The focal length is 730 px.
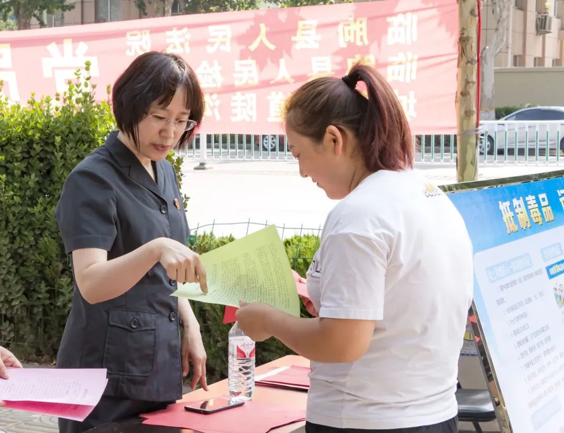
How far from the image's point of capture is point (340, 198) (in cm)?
148

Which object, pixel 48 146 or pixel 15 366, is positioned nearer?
pixel 15 366

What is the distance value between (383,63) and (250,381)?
86.4 inches

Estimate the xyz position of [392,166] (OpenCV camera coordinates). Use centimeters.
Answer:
(21, -9, 140)

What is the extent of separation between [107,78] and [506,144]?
11.0 meters

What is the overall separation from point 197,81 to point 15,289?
3136 millimetres

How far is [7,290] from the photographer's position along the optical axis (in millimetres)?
4637

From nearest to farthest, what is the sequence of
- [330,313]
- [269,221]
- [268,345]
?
[330,313] → [268,345] → [269,221]

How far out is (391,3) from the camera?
374 cm

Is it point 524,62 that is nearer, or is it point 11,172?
point 11,172

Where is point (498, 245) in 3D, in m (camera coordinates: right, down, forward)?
(0.54, 0.07, 1.85)

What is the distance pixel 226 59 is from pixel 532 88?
2477cm

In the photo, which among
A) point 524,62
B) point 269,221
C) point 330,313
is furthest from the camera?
point 524,62

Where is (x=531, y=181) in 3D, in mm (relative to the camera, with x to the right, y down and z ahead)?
(708, -99, 2078)

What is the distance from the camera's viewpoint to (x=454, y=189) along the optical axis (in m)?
1.78

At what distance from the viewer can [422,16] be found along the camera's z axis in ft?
11.7

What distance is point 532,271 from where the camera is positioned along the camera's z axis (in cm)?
197

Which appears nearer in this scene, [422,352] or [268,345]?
[422,352]

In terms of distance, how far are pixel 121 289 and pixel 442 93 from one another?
237 cm

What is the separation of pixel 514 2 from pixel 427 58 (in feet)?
94.5

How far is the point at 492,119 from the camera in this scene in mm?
23797

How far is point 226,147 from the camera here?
66.4ft

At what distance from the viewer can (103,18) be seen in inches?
1169
